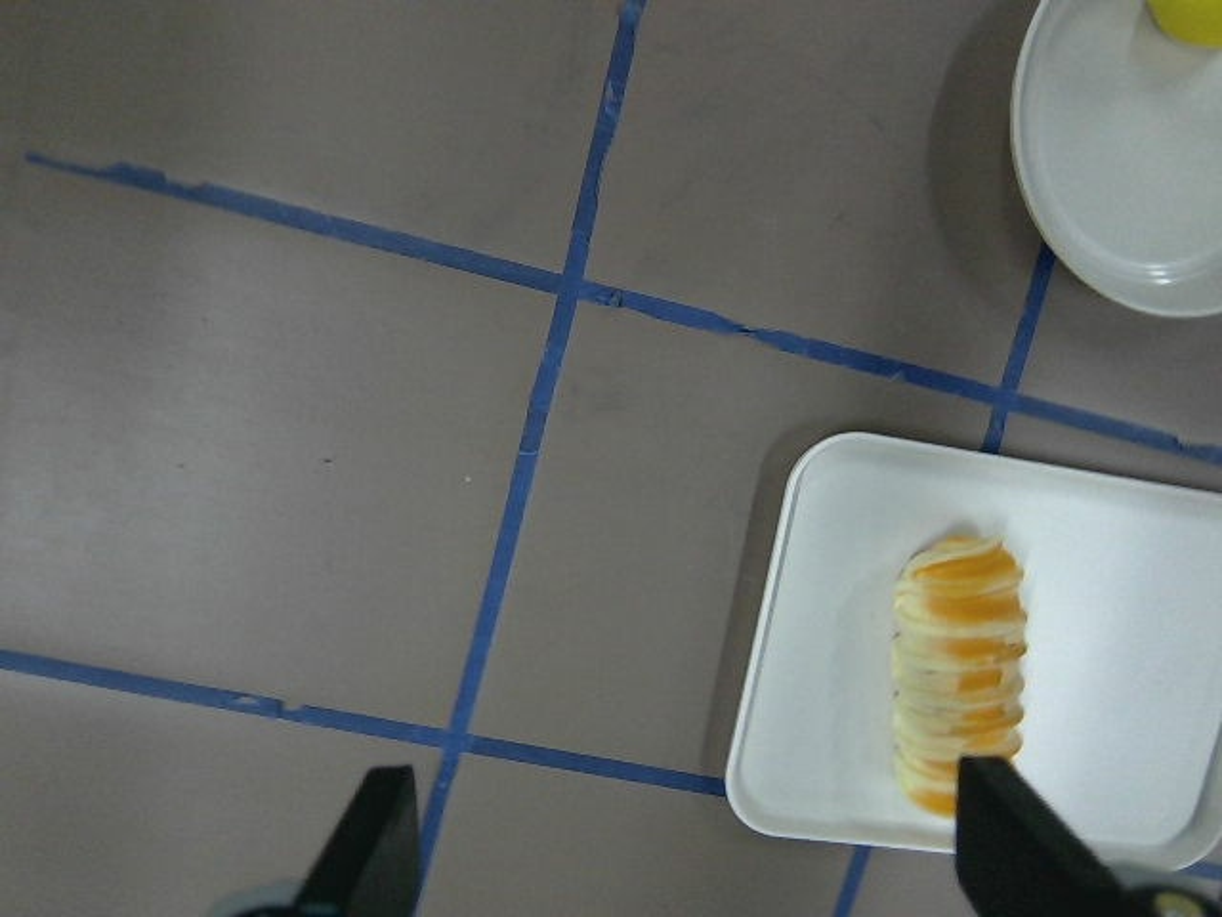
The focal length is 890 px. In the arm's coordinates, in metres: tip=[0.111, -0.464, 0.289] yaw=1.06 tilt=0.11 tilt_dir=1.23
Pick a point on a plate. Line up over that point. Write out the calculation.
Plate: at (1117, 553)
Going straight down, the gripper lands at: (575, 522)
Offset right in the image ≈ 0.299 m
Offset up in the image ≈ -0.031 m
Image right, in the arm's axes = (cos(yaw), sin(yaw)) = (cos(1.06), sin(1.06)) = (0.489, 0.872)
Image up, in the arm's axes = (-sin(yaw), cos(yaw)) = (-0.872, 0.489)
Move = offset right × image right + offset up × image up = 0.299 × (0.489, 0.872) + (-0.031) × (-0.872, 0.489) = (0.173, 0.246) m
Goal = tip + move = (0.111, -0.464) + (0.173, 0.246) = (0.284, -0.218) m
Distance to move = √(0.173² + 0.246²) = 0.301 m
Lined up already (within 0.02 m)? 0.301 ≥ 0.02, so no
